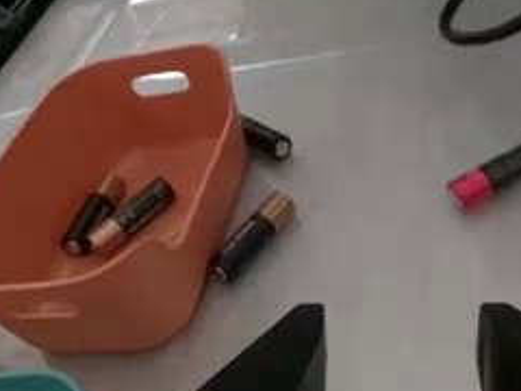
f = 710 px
If this picture were rotated 180 degrees, would the dark battery @ 137,213 end up to the left or right of the red-ended battery @ 517,161?
right

Which way, leftward or rightward in the camera's view, must the red-ended battery @ 517,161 be slid to knock into the dark battery @ 137,213?
leftward

Should someone behind the camera, looking the same way, grab the orange bin @ 79,305 with their right or left hand if they want to reach across their body?
right

